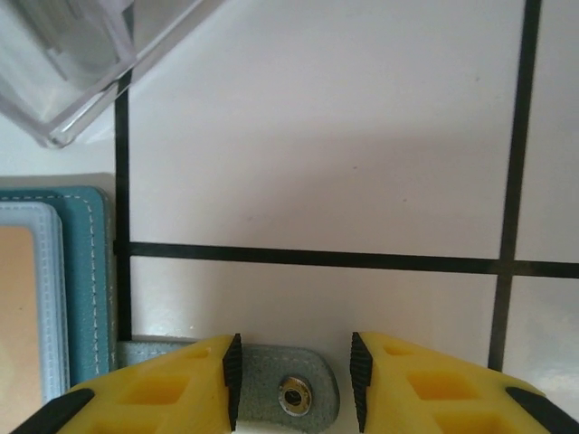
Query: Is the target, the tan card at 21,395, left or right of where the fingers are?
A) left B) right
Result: A
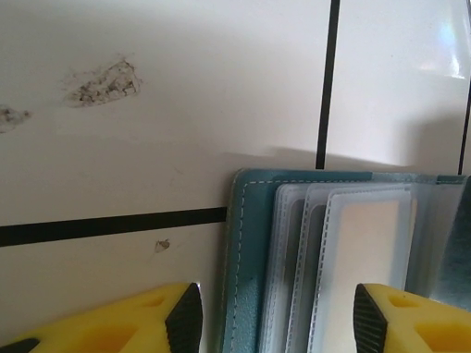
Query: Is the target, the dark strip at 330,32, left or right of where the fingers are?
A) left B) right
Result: B
